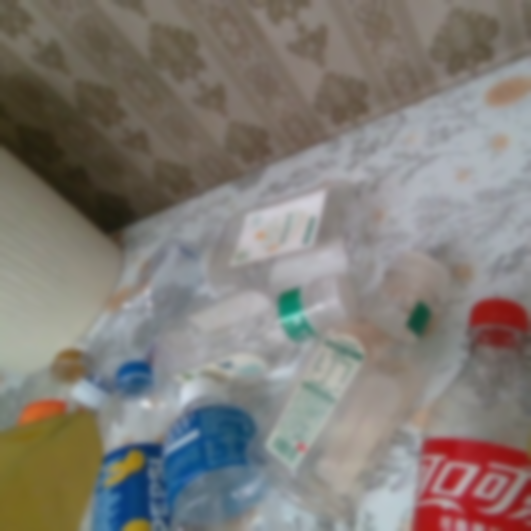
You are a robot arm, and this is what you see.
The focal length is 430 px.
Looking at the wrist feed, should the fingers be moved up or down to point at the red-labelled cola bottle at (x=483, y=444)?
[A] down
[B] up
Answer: [A]
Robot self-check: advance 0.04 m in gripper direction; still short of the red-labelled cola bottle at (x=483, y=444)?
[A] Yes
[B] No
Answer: [A]
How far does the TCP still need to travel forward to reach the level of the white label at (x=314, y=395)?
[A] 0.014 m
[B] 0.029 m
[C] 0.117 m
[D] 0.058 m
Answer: [C]
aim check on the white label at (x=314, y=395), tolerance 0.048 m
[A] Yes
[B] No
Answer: [B]
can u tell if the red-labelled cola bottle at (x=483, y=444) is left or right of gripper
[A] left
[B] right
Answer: [B]
